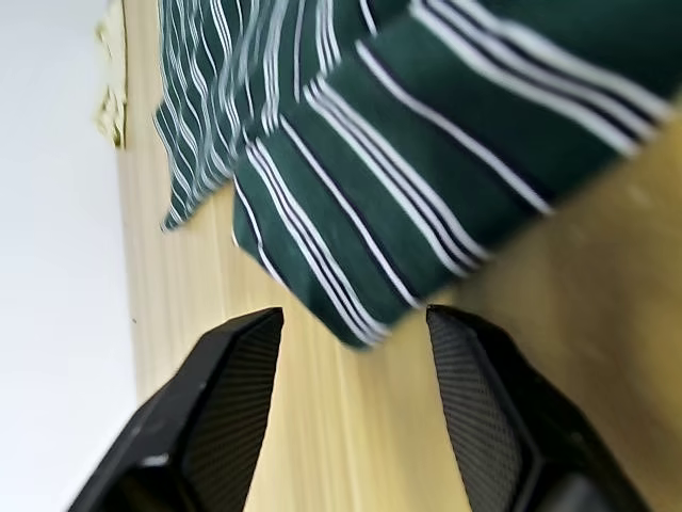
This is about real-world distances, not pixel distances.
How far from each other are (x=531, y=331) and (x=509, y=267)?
0.057 feet

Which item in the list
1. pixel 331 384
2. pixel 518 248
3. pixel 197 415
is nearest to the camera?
pixel 197 415

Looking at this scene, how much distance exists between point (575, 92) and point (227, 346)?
0.313ft

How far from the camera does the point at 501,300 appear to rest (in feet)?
0.28

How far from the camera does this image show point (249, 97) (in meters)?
0.17

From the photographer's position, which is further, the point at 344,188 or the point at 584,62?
the point at 344,188

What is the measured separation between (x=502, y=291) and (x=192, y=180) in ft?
0.82

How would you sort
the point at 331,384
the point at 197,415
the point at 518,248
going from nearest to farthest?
the point at 197,415, the point at 518,248, the point at 331,384

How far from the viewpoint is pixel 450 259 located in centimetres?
8.9

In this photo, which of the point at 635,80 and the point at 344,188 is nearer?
the point at 635,80

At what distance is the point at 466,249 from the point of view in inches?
3.40

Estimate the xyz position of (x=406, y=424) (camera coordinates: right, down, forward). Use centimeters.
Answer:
(2.1, 5.1, 11.3)

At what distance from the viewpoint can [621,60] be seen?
0.221 feet

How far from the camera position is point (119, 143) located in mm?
507

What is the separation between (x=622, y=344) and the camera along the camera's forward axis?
0.07 m

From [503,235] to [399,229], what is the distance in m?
0.03

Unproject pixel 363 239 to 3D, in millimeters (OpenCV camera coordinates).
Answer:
(6, -12, 104)

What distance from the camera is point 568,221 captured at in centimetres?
7.7

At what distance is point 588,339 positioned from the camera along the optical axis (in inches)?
3.00

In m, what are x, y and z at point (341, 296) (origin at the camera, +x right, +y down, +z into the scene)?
(-0.002, 0.007, 0.117)

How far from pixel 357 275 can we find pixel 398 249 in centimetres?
1.9

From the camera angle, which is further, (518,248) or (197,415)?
(518,248)
